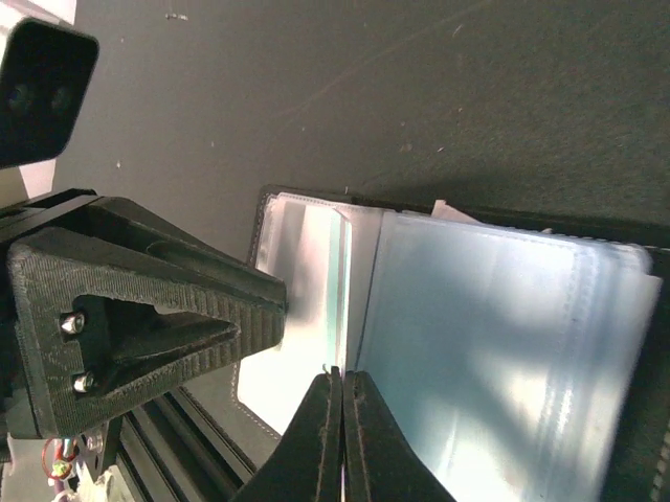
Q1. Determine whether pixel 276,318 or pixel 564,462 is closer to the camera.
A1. Pixel 564,462, by the look of it.

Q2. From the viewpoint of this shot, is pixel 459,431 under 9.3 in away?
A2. yes

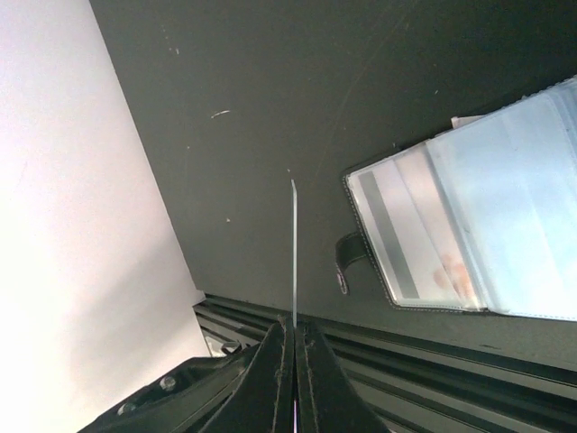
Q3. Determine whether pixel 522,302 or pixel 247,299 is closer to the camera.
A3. Pixel 522,302, by the look of it.

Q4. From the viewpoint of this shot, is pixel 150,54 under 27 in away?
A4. yes

